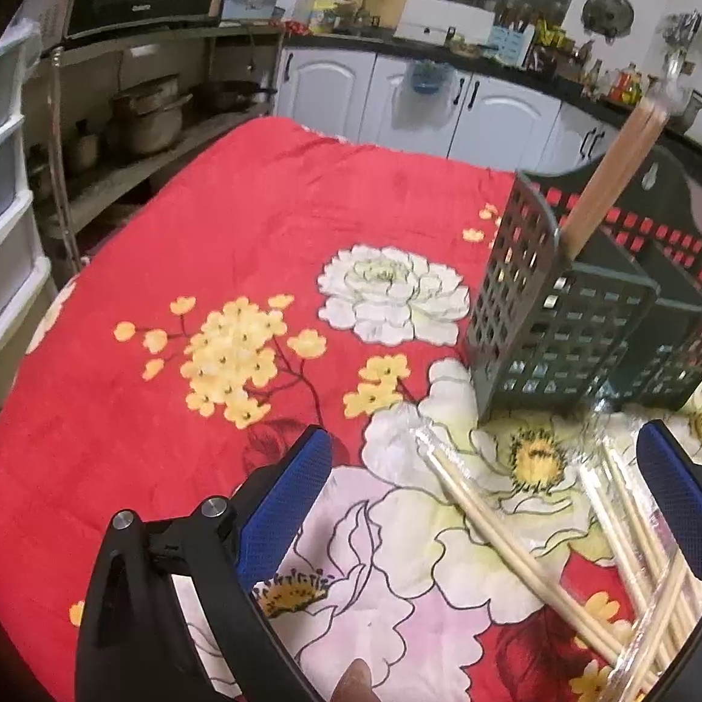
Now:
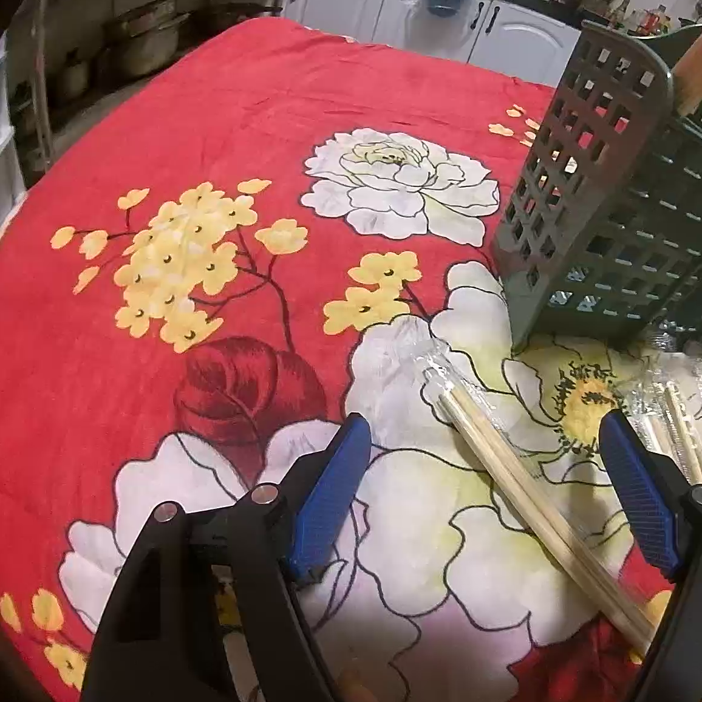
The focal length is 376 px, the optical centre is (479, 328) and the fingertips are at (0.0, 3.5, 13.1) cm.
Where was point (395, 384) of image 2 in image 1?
[395, 448]
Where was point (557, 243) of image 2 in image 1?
[500, 346]
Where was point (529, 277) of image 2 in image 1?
[486, 369]
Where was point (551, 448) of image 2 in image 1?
[507, 489]
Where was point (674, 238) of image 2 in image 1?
[588, 334]
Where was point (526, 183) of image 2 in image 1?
[483, 298]
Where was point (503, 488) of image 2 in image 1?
[471, 516]
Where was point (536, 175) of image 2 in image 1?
[488, 293]
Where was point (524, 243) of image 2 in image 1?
[483, 343]
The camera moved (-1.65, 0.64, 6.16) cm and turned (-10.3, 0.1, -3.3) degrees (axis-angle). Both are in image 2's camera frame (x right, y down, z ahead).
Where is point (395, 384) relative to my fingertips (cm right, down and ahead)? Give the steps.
Match in image 1: (395, 448)
Lens distortion: too large to triangulate
Estimated depth ≈ 12.2 cm
Right of the camera = (x − centre x) × depth / focal length = (395 − 479) × 12.2 / 376 = -2.7 cm
Down from the camera = (y − centre y) × depth / focal length = (384 − 328) × 12.2 / 376 = 1.8 cm
Offset = (right, down, depth) − fingertips = (-2.7, 1.8, 12.2) − (0.0, 3.5, 13.1) = (-2.7, -1.7, -0.9) cm
Is that point where the fingertips would close? maybe
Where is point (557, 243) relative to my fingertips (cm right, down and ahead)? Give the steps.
Match in image 1: (500, 346)
Lens distortion: small
Without the rotation = (500, 346) rotated by (10.3, -0.1, 3.3) degrees = (500, 279)
Parallax in x = 500 − 557 = -57 px
Pixels from centre = 500 − 479 = 21 px
Depth = (focal length × move right − pixels from centre × move ahead) / parallax = (376 × (-1.65) − 21 × 6.16) / (-57) = (-620.4 − 129.36) / (-57) = -749.76 / (-57) = 13.2 cm
Right of the camera ≈ 2.8 cm
Down from the camera ≈ -3.1 cm
Offset = (right, down, depth) − fingertips = (2.8, -3.1, 13.2) − (0.0, 3.5, 13.1) = (2.8, -6.6, 0.1) cm
Is that point where the fingertips would close? no
